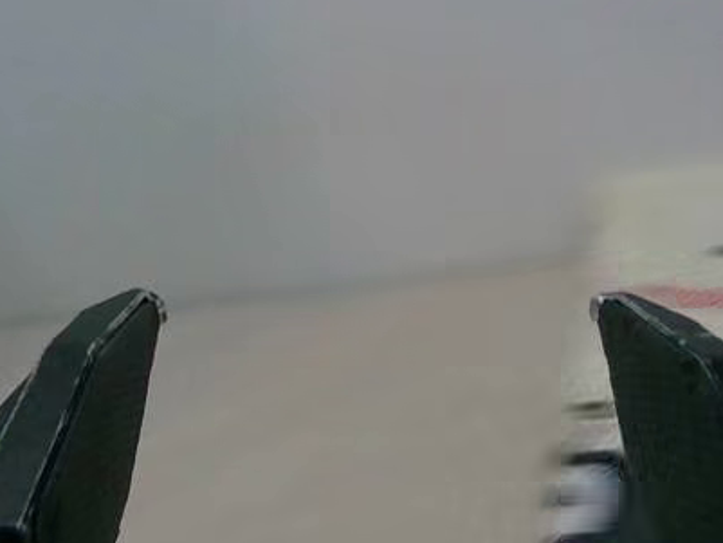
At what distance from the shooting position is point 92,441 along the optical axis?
81 millimetres

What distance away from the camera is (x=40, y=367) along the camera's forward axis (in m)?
0.082

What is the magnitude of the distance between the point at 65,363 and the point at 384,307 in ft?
2.771

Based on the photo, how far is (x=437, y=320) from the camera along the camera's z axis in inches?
33.33

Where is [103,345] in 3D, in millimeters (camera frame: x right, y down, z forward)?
(-30, 9, 85)

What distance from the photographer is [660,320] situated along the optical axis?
99 mm

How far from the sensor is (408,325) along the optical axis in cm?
85.0

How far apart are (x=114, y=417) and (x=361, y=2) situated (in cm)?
80.6

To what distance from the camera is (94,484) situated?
0.267 feet

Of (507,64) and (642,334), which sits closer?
(642,334)

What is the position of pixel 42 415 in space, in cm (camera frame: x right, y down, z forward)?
(-3.3, 1.5, 7.5)

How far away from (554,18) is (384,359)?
0.416m

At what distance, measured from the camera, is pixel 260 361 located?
86.3cm

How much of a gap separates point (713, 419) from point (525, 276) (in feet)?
2.633

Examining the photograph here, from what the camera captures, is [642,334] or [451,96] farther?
[451,96]

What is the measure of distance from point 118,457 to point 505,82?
79.1cm

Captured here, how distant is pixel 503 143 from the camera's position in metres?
0.841

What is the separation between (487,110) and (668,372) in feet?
2.539

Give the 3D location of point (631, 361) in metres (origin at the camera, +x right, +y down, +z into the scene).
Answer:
(0.038, 0.013, 0.106)

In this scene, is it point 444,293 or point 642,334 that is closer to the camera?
point 642,334

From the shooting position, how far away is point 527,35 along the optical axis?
80.5cm
